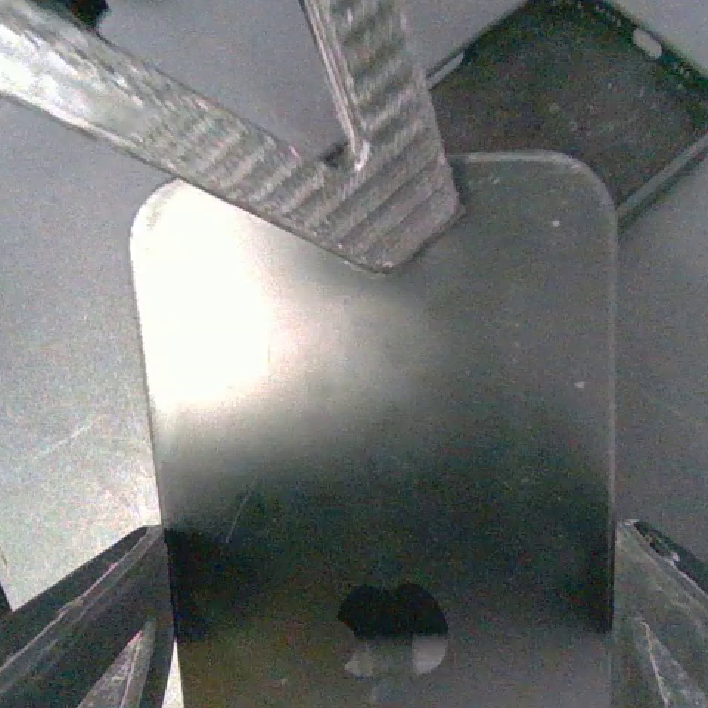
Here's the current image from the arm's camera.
### The phone case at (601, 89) sideways from the fingers: how far (metres)? No need to be exact. Leave out the unit. Use signs: + is right.
+0.07

### How far forward of the tool tip is the phone case, along the tool axis (metres)? No need to be exact. Leave out the unit.
0.13

